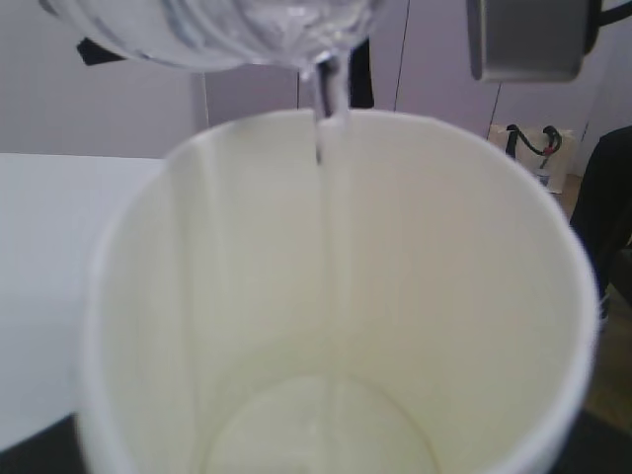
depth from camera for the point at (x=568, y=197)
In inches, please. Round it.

That's 83 in.

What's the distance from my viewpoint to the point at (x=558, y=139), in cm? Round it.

I'd estimate 206 cm.

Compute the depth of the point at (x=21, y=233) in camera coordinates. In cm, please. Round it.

Estimated at 36 cm.

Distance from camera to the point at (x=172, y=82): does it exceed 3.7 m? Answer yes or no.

no

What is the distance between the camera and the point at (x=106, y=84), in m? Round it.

About 1.09 m from the camera.

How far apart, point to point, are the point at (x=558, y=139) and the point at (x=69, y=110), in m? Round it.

About 1.86 m, straight-line.

